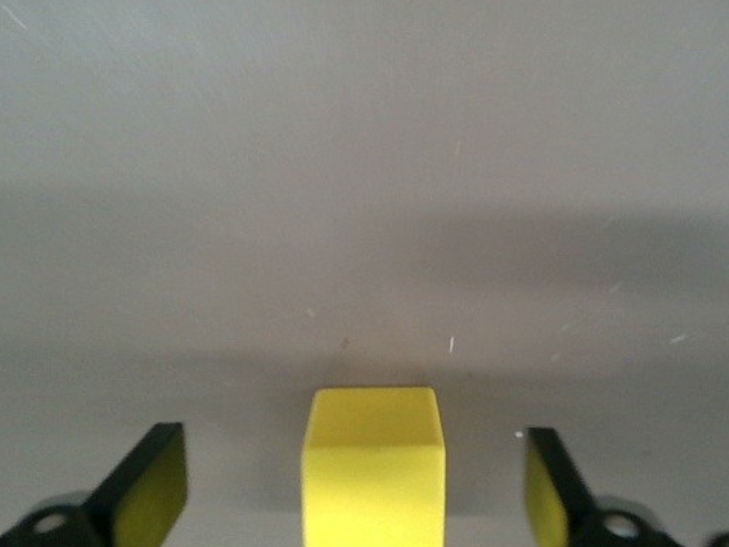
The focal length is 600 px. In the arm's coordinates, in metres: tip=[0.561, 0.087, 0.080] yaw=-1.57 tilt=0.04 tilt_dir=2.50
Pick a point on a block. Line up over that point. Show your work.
Block: pixel (374, 478)
Spot straight below the gripper: (376, 345)
Gap right in the picture ≈ 0.001 m
Gap up in the picture ≈ -0.029 m
Picture right, in the arm's axes = (cos(yaw), sin(yaw)) = (cos(-1.57), sin(-1.57)) = (0.001, -1.000)
Picture up, in the arm's axes = (-sin(yaw), cos(yaw)) = (1.000, 0.001)
Move = gap right × picture right + gap up × picture up = 0.001 × (0.001, -1.000) + (-0.029) × (1.000, 0.001) = (-0.029, -0.001) m
New position = tip + move = (0.561, 0.087) + (-0.029, -0.001) = (0.532, 0.086) m
Length of the move = √((-0.029)² + (-0.001)²) = 0.029 m
Lined up before moving (within 0.02 m)? 0.029 ≥ 0.02, so no
